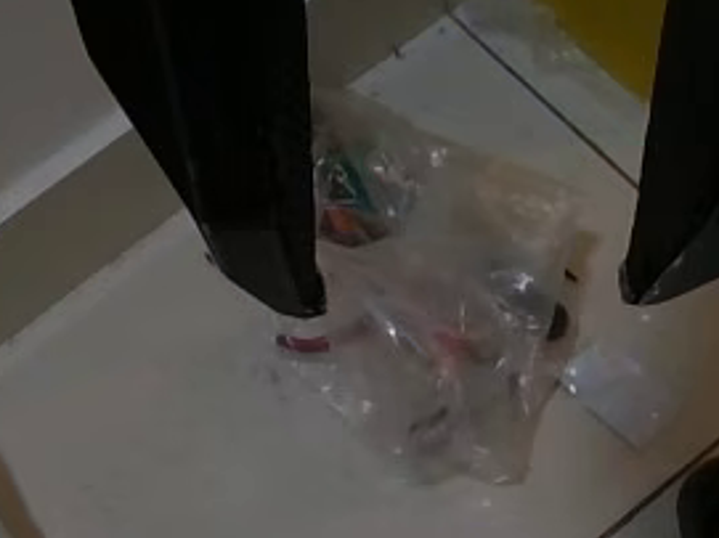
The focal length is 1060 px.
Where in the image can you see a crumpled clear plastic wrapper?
(449,335)

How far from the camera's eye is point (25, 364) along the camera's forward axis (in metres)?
0.705

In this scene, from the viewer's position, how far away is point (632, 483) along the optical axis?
2.038 ft

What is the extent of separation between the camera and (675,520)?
609mm

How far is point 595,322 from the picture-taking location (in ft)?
2.205

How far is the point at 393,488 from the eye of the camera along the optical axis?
0.637 metres

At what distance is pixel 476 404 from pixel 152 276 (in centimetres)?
25.9

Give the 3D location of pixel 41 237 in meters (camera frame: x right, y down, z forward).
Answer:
(-0.201, -0.018, 0.679)

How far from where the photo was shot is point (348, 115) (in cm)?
68.9

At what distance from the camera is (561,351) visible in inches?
25.80

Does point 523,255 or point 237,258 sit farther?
point 523,255

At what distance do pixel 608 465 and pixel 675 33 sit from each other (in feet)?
1.849

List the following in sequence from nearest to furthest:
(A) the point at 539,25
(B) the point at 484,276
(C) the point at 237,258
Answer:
(C) the point at 237,258 < (B) the point at 484,276 < (A) the point at 539,25

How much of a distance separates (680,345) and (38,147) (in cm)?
40.7

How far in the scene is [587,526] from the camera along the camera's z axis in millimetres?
614

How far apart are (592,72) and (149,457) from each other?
39.7cm

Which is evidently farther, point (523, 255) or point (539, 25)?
point (539, 25)

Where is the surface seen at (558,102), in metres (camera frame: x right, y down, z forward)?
(0.134, -0.111, 0.748)
